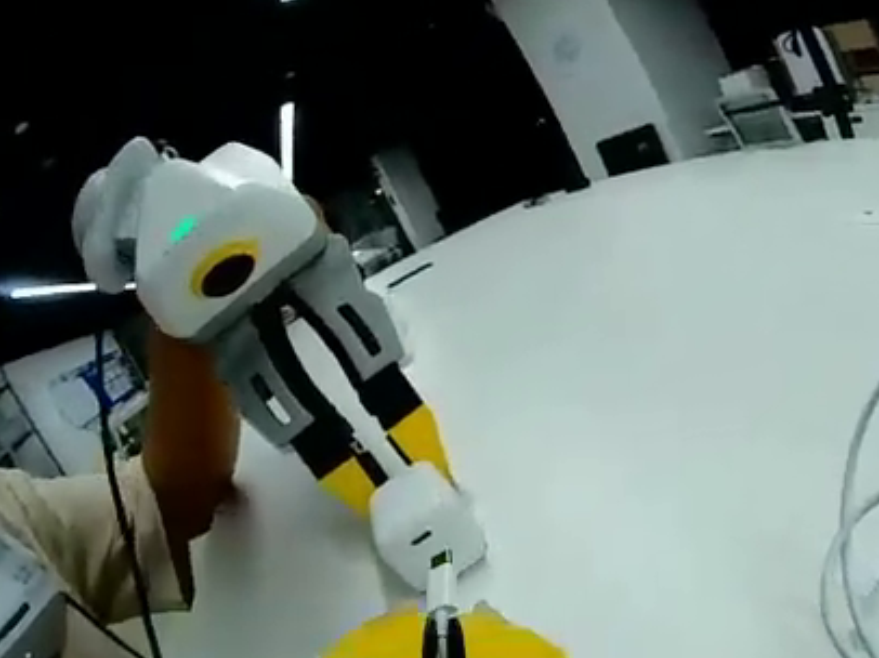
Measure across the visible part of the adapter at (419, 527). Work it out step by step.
Actual size ≈ 3.7 cm
Edges: (377, 549), (467, 502)
Size in pixels = √((467 − 377)² + (549 − 502)²) = 102 px
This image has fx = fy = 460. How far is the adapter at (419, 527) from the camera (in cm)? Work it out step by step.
Depth = focal length × actual size / size in pixels = 460 × 3.7 / 102 = 16.7 cm
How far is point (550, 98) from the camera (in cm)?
263.1
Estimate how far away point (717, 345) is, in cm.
22.7
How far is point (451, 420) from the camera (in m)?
0.305
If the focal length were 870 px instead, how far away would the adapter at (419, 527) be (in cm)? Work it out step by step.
Depth = focal length × actual size / size in pixels = 870 × 3.7 / 102 = 31.6 cm
